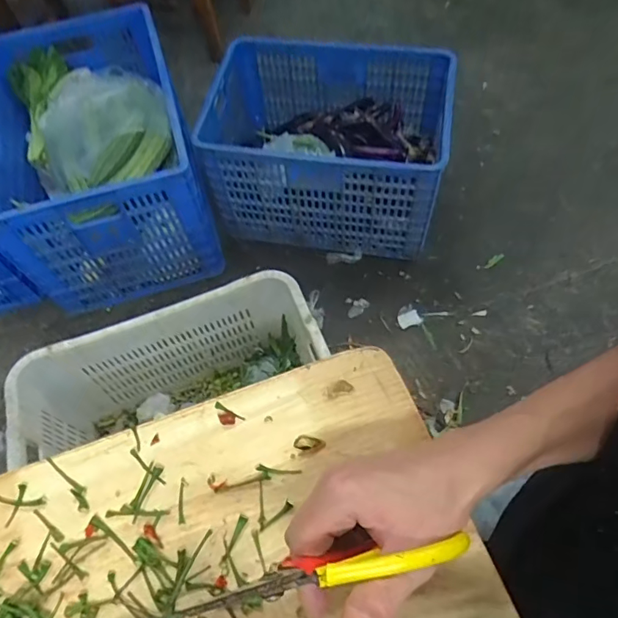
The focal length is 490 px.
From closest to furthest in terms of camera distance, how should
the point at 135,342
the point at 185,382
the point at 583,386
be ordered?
the point at 583,386, the point at 135,342, the point at 185,382

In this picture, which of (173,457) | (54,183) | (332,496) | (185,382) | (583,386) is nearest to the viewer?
(332,496)

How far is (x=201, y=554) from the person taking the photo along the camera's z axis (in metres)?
0.37

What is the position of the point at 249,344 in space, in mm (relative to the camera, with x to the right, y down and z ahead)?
(-146, 88, 1207)

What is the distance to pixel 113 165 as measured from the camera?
1.18 meters

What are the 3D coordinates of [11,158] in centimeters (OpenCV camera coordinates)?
(-76.7, -38.9, 126.8)

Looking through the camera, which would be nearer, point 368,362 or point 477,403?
point 368,362

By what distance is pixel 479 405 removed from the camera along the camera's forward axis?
3.784 feet

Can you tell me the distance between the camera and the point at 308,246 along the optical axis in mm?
1429

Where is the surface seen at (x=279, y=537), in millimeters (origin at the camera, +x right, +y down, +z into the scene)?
(-23, 174, 375)

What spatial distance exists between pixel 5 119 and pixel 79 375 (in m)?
0.76

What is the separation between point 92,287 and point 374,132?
2.955 feet

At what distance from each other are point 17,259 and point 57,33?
740mm

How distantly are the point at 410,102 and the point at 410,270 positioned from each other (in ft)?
1.61

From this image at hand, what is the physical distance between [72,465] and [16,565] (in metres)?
0.08

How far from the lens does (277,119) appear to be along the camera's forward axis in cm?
155.0

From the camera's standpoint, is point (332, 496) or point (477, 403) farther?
point (477, 403)

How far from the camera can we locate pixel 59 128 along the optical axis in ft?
4.22

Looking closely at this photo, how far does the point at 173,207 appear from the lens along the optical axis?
114.4 cm

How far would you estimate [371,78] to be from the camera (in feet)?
4.48

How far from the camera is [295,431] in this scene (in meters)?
0.41

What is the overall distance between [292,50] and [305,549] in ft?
4.33

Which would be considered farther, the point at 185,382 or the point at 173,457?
the point at 185,382
